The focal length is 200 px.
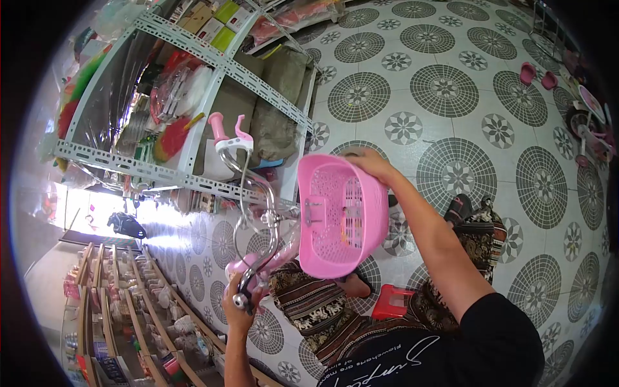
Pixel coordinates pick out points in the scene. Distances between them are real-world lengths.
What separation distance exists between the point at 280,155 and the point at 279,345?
1133 mm

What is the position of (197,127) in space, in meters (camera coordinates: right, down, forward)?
(-0.403, -0.264, 0.527)

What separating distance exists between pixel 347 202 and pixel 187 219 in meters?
2.102

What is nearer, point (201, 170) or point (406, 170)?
point (201, 170)

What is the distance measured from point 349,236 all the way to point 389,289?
382 millimetres

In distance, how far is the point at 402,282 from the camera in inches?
29.50

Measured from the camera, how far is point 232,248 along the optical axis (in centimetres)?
136.7

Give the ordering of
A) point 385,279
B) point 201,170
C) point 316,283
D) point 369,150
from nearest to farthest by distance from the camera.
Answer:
point 369,150 → point 316,283 → point 201,170 → point 385,279

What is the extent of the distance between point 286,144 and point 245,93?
0.357 m

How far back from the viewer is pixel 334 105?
1.074m

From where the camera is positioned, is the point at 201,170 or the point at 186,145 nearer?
the point at 186,145

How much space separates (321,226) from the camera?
50.5cm

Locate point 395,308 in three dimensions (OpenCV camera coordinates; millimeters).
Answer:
(252, 334, 559)

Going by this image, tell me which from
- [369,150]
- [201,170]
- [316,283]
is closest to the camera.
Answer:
[369,150]

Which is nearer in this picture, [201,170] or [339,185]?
[339,185]

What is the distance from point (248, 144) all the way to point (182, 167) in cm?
33.6

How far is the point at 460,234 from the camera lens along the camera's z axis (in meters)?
0.332

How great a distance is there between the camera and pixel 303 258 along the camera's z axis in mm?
450

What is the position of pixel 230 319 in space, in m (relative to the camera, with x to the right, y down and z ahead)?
(-0.191, 0.243, 0.346)

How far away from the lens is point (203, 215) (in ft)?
5.485

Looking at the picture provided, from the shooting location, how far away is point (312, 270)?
0.418 meters

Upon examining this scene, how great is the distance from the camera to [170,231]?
2215 mm

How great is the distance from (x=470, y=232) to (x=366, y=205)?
0.227 m
